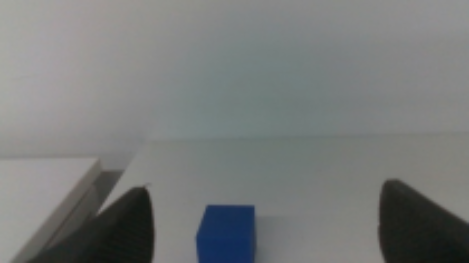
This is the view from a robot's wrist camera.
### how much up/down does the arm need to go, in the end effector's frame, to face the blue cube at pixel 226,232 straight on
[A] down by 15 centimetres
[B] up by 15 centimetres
A

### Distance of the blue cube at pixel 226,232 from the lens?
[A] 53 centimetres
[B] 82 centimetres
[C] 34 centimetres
C

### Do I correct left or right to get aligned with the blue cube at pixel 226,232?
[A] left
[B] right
A

